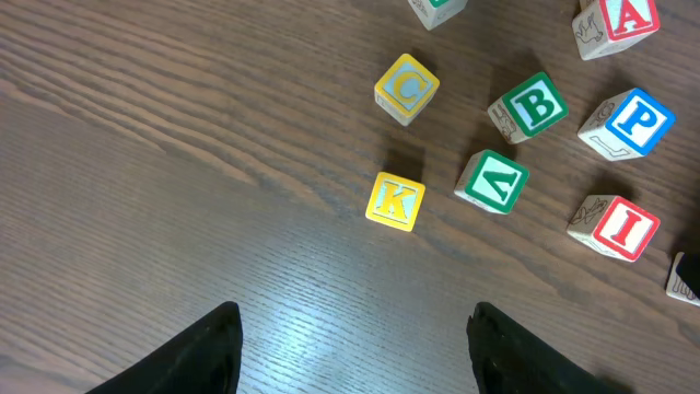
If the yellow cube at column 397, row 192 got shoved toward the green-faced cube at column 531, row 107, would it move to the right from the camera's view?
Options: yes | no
yes
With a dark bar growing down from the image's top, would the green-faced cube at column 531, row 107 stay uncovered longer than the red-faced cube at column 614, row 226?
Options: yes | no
no
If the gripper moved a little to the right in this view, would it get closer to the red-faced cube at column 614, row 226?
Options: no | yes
yes
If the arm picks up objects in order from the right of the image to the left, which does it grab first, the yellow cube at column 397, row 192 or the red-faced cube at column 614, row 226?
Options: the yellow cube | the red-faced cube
the red-faced cube
